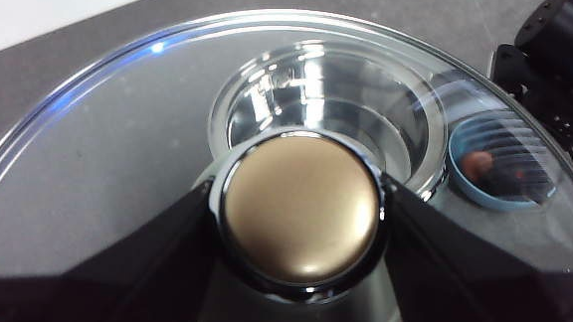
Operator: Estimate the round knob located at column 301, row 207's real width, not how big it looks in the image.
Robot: The estimated width of the round knob located at column 301, row 207 is 0.036 meters.
